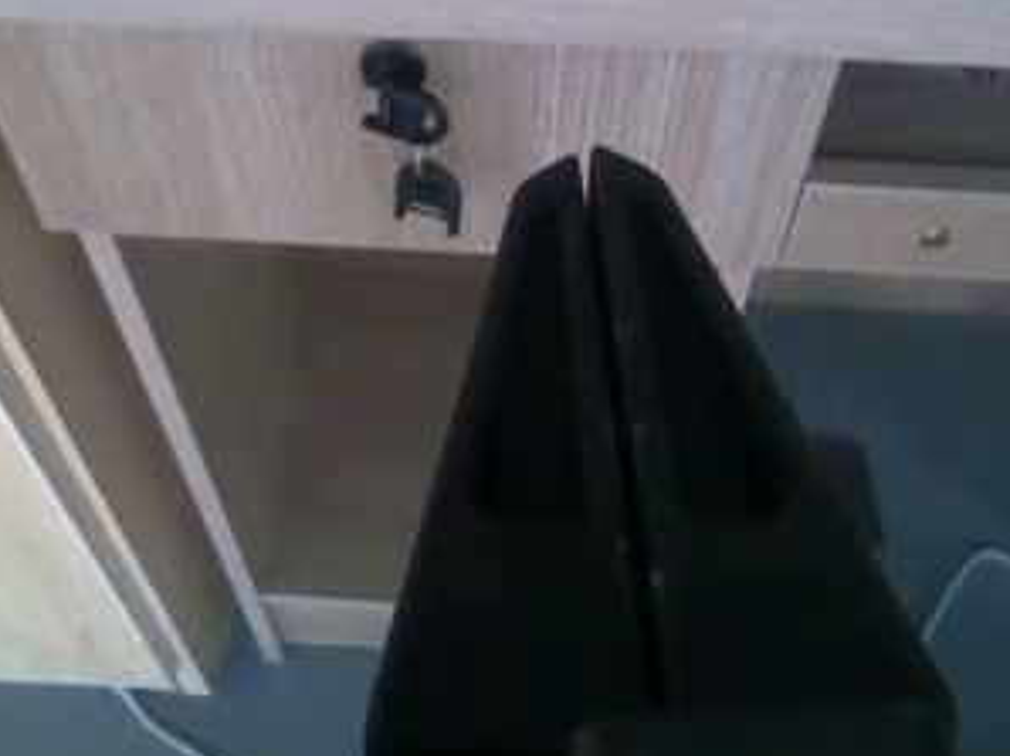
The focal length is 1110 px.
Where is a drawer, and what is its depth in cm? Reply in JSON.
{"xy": [184, 133], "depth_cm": 39.9}
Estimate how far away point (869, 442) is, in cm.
106.2
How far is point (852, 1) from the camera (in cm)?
32.4
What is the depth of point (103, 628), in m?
0.712
